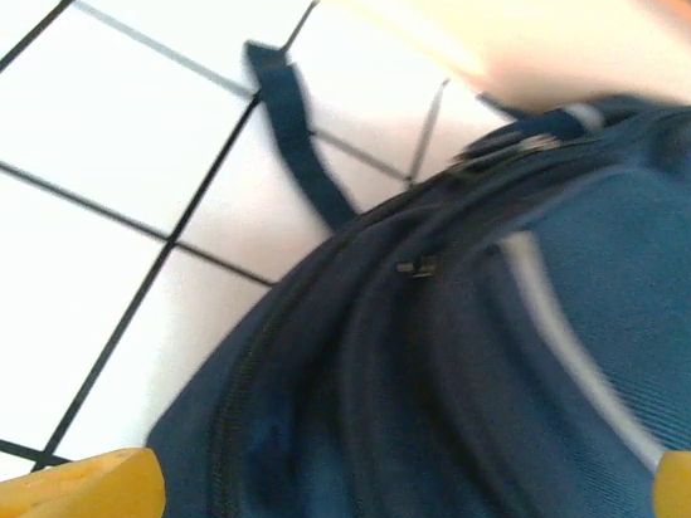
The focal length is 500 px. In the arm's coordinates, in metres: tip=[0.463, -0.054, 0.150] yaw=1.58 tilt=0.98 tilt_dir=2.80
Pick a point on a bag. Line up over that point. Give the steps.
Bag: pixel (529, 367)
Where the gripper would land: (256, 503)
Offset right in the picture ~ 0.053 m
Offset up in the picture ~ 0.035 m
Picture right, in the arm's axes = (cos(yaw), sin(yaw)) = (cos(1.58), sin(1.58)) = (-0.009, 1.000)
Picture up, in the arm's axes = (-sin(yaw), cos(yaw)) = (-1.000, -0.009)
Move = offset right * picture right + offset up * picture up = 0.053 * (-0.009, 1.000) + 0.035 * (-1.000, -0.009) = (-0.035, 0.053) m
New position = tip + move = (0.463, -0.054) + (-0.035, 0.053) = (0.428, -0.001) m
Length of the move = sqrt((-0.035)**2 + 0.053**2) = 0.064 m
Lined up already (within 0.02 m)? 0.064 >= 0.02, so no
